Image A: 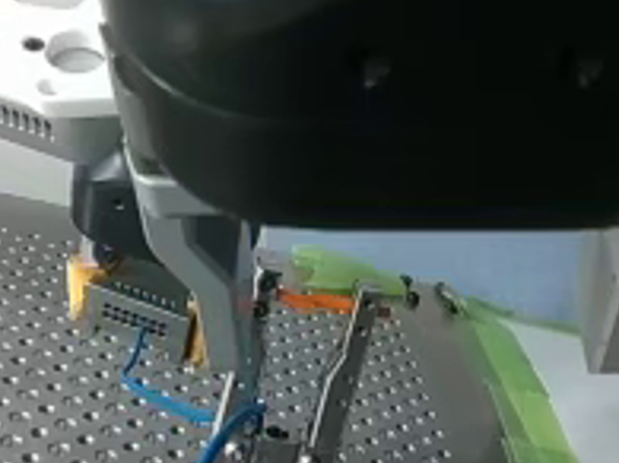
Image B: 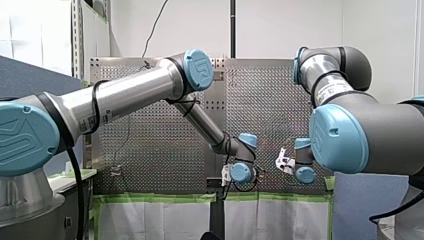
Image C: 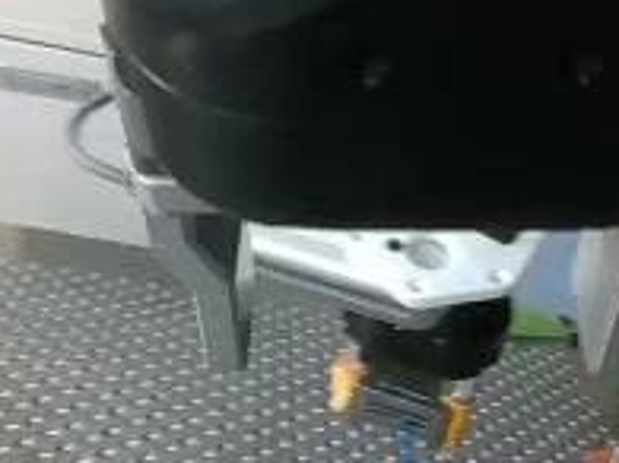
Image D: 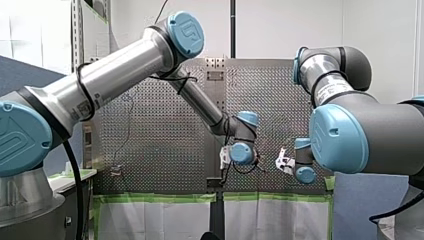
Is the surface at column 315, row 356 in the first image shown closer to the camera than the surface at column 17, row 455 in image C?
No

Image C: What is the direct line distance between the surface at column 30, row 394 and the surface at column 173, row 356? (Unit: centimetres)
9.6

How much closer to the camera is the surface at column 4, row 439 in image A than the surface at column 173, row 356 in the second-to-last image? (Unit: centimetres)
17.0

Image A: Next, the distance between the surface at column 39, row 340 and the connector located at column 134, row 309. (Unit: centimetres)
13.7

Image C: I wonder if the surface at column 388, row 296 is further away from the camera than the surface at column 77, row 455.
No

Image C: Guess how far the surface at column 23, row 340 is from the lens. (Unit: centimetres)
57.4

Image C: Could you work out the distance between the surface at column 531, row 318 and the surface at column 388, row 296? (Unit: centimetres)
47.4

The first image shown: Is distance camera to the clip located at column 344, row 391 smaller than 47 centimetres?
Yes

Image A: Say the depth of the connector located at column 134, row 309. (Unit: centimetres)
38.9

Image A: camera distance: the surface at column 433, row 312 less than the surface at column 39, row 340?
No

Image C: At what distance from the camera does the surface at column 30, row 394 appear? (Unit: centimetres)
52.1

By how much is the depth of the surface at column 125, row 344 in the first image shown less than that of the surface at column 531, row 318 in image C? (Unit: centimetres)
22.0

